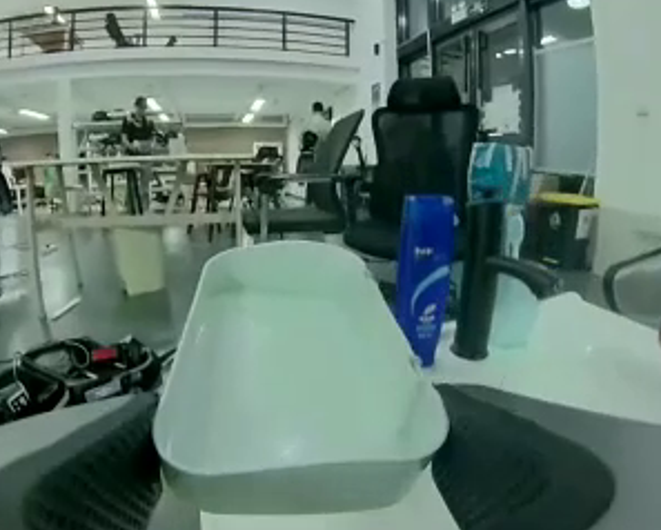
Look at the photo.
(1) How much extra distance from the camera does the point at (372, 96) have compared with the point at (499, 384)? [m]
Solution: 4.90m
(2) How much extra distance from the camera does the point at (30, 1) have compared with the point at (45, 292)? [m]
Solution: 1.90m
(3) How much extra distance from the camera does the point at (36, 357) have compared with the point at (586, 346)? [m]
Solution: 0.40m
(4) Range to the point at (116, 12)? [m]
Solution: 4.00m
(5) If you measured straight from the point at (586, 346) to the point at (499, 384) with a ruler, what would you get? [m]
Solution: 0.17m
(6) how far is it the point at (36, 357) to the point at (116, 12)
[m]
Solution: 6.10m
